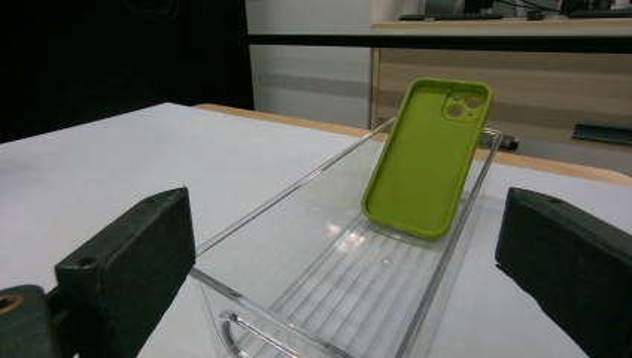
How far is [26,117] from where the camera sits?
995mm

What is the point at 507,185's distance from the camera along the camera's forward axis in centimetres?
33.9

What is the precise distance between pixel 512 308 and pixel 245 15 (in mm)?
1771

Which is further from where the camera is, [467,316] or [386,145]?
[386,145]

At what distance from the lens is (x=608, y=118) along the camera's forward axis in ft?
3.61

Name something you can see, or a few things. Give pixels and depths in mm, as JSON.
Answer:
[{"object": "case", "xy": [428, 157], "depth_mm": 286}]

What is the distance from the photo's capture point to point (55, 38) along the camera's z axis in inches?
39.78

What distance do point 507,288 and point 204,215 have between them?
25.3cm

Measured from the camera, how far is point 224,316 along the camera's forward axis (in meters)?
0.14

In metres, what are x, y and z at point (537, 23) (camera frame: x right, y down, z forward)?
(0.769, -0.538, 1.111)

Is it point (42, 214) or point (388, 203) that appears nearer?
point (388, 203)

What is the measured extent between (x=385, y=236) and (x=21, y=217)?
34.6 cm

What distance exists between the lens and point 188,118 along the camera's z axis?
0.60m

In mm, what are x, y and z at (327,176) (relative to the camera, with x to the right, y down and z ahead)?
(9, -1, 233)

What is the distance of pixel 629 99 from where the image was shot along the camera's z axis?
41.44 inches

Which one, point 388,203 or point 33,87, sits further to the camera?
point 33,87

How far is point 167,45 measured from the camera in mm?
1344

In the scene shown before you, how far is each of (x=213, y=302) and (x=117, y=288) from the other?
8.4cm
